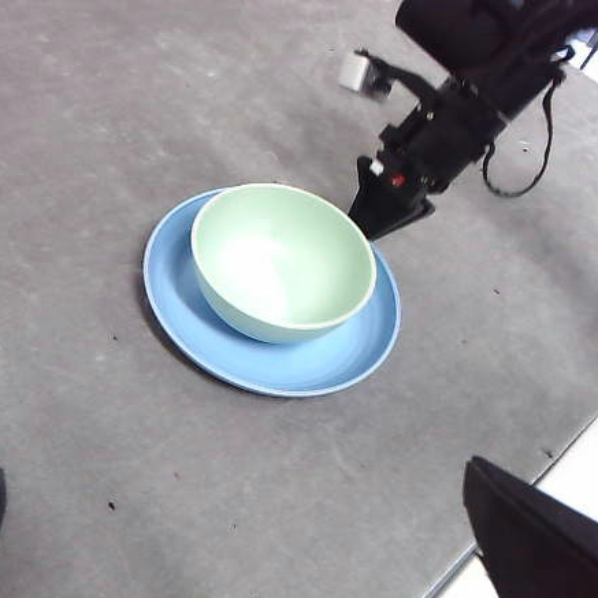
gripper has to go left to reach the blue plate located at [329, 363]?
no
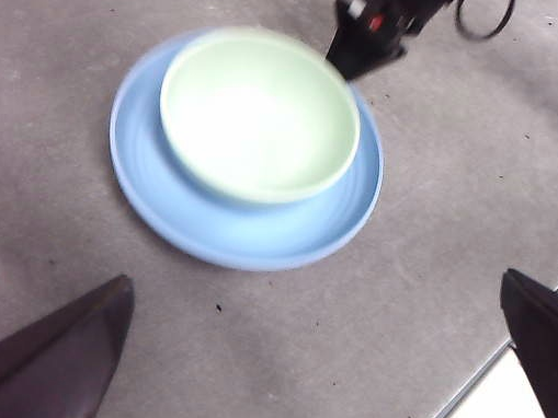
gripper has to go left to reach the blue plate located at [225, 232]?
yes
